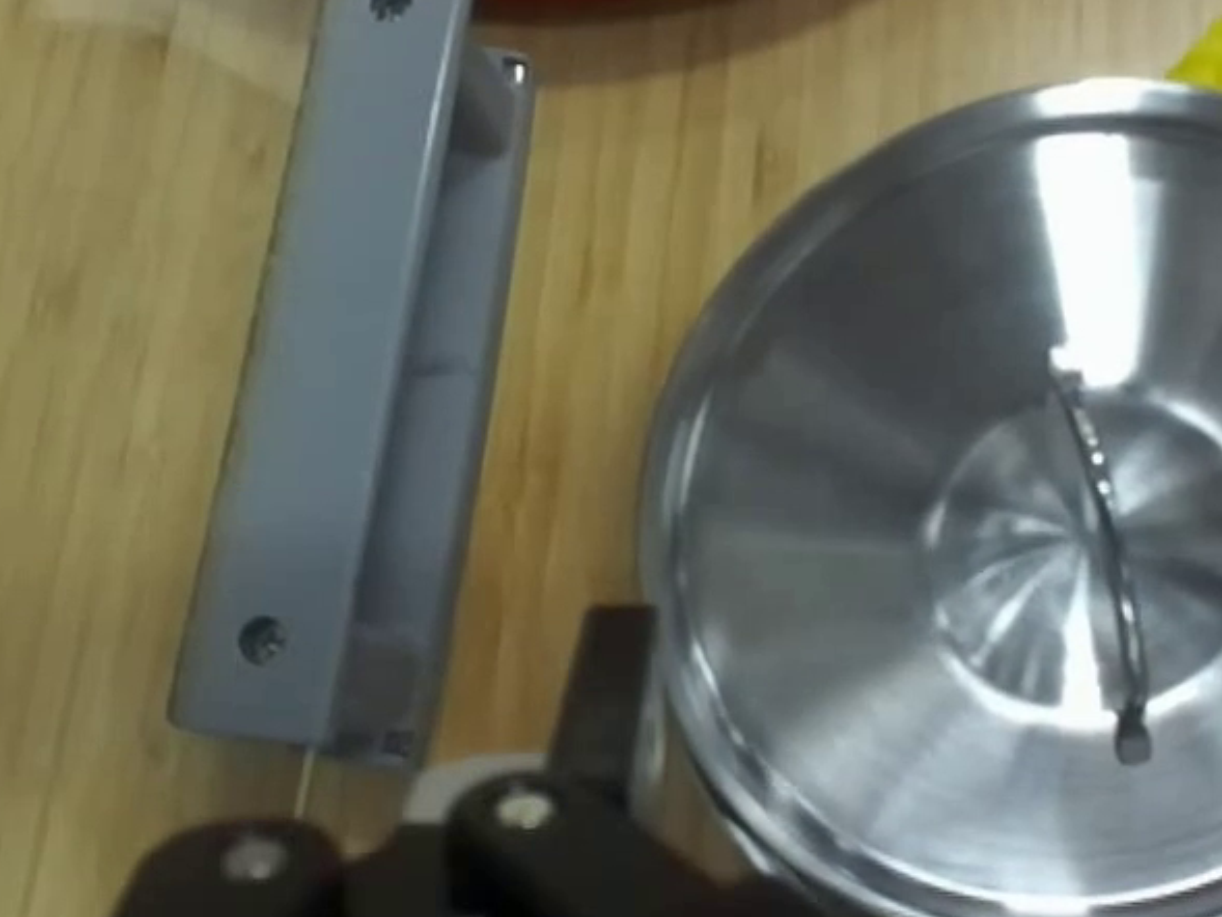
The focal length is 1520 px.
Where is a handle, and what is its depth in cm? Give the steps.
Position in the image: (1063, 374)
Opposite edges: (1072, 367), (1141, 761)
Size in the image = √((1141 − 1072)² + (761 − 367)²) = 400 px
True size ≈ 5.3 cm
Depth = focal length × true size / size in the image = 1520 × 5.3 / 400 = 20.1 cm
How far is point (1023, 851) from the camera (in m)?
0.20
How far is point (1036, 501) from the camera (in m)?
0.20
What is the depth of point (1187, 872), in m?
0.20
